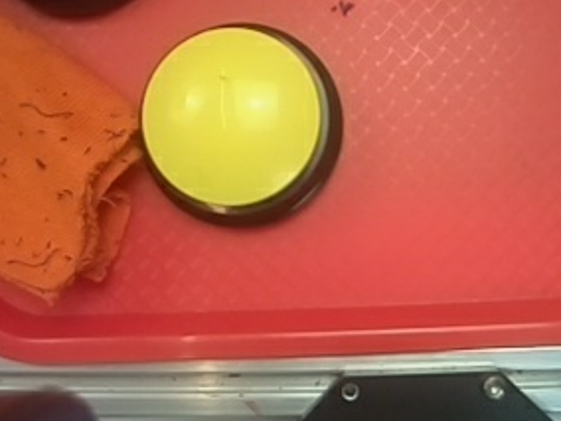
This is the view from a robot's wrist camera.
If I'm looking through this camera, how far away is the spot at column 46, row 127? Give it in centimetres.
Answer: 27.8 centimetres
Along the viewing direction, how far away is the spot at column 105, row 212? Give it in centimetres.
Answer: 29.7 centimetres
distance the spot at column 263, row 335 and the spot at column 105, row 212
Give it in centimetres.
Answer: 8.8 centimetres
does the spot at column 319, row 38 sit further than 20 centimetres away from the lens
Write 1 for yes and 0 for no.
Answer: 1
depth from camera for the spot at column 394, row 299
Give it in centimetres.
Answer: 28.8 centimetres
